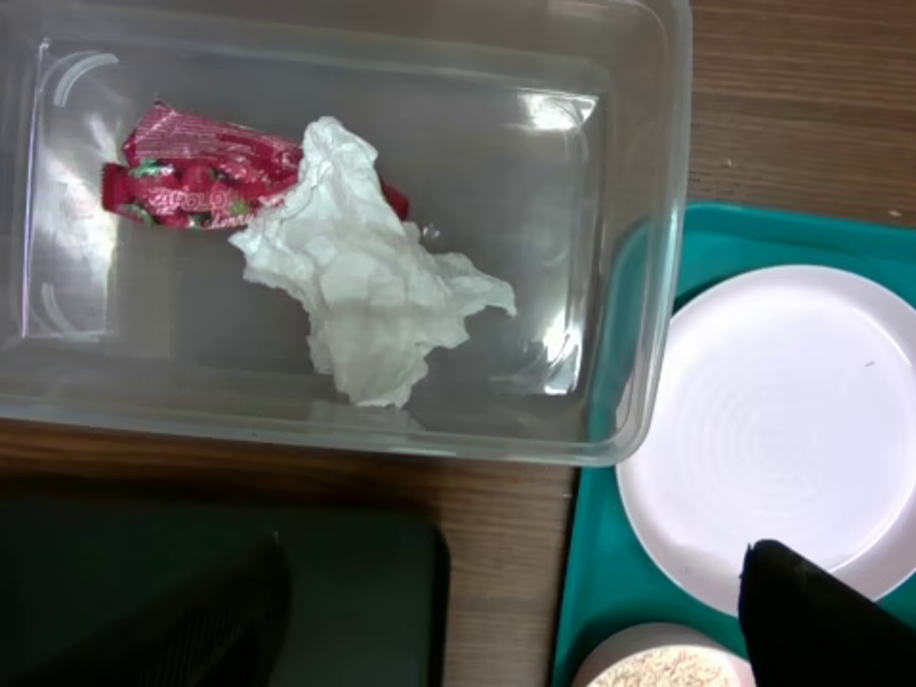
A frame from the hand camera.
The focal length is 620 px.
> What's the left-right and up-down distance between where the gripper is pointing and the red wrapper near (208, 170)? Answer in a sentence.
To center the red wrapper near (208, 170) on the tool axis, the gripper moves 13.7 centimetres to the left and 2.1 centimetres up.
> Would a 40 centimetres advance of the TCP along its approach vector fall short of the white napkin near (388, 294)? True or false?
False.
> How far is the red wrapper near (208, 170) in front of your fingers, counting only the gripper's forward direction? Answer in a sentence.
Depth-wise, along the approach, the red wrapper near (208, 170) lies in front of the fingers by 20.9 centimetres.
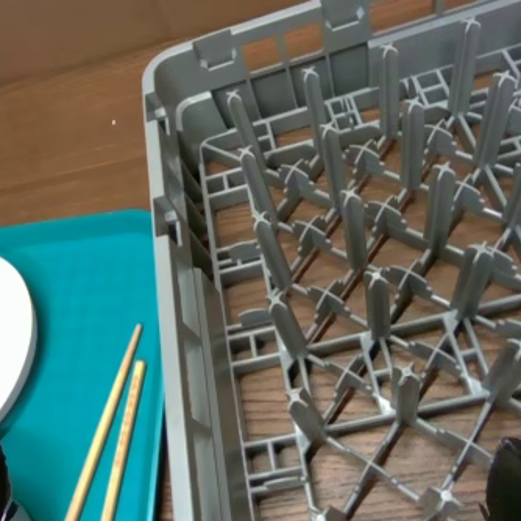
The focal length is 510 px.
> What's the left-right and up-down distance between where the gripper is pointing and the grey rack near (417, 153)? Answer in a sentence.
To center the grey rack on the tool axis, the gripper moves 11.2 centimetres to the right and 0.8 centimetres up.
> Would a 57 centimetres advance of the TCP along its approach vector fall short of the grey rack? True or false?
False.
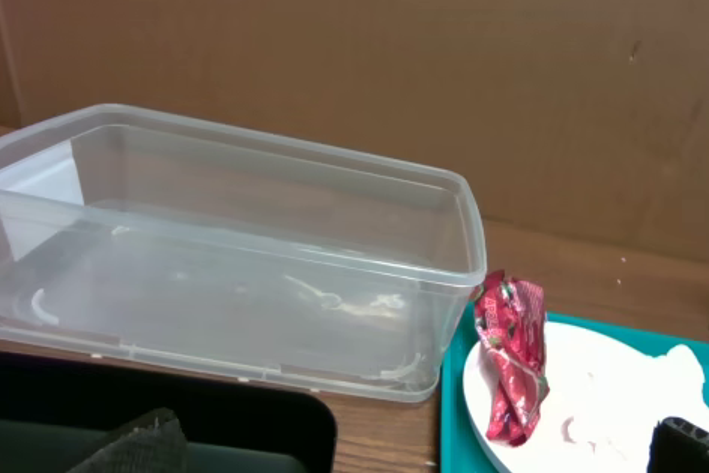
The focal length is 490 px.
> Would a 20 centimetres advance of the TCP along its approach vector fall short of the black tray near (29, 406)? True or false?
False.
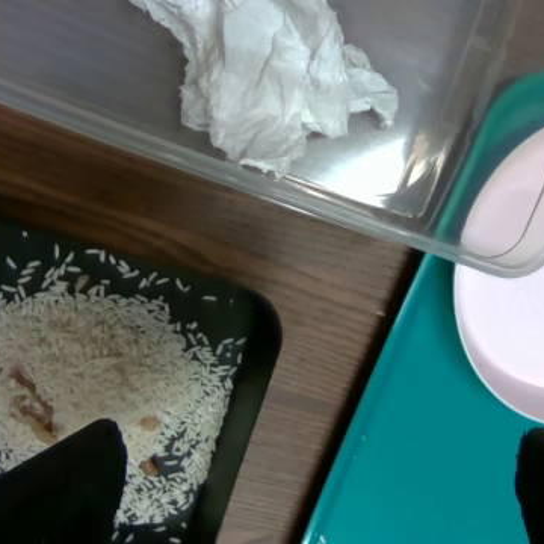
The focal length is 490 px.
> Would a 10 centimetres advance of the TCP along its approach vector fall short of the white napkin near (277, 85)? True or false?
True.
